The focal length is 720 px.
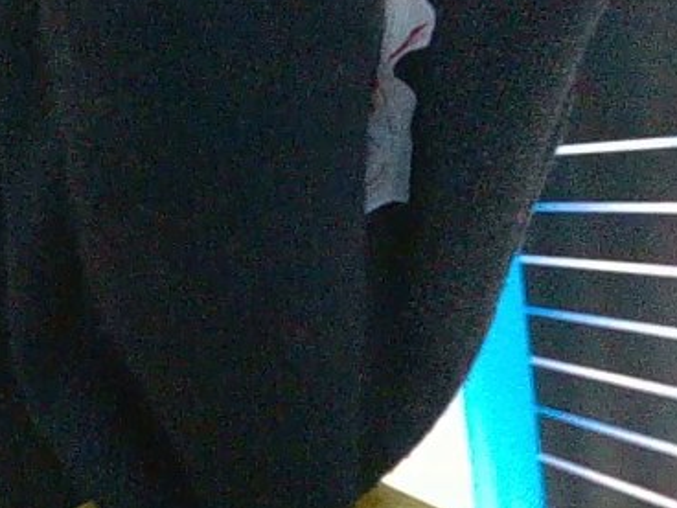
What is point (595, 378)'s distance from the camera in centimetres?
24.9

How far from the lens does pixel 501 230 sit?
78 millimetres

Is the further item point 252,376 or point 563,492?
point 563,492

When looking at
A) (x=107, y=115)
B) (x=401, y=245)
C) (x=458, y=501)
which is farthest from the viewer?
(x=458, y=501)

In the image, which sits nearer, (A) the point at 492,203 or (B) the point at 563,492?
(A) the point at 492,203

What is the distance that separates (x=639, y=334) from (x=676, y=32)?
0.291ft

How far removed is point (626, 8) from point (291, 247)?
7.40 inches

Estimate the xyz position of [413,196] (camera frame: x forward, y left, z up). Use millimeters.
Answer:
(79, -8, 6)

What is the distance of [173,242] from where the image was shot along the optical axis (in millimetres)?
60

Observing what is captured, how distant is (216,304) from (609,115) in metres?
0.19

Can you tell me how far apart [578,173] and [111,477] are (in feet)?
0.66

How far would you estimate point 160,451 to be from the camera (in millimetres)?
68

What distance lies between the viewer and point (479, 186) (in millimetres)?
77

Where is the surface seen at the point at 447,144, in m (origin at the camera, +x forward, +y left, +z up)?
(0.077, -0.011, 0.012)

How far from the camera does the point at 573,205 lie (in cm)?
24.1

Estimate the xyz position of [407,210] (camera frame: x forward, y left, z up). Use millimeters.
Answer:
(80, -7, 5)

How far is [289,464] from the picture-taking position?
0.06 metres

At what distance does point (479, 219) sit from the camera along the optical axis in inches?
3.04

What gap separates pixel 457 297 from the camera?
78 mm

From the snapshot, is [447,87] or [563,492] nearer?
[447,87]

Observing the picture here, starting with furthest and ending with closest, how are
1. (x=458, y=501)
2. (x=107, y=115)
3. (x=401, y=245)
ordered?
(x=458, y=501) → (x=401, y=245) → (x=107, y=115)

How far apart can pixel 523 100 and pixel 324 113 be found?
0.087 ft
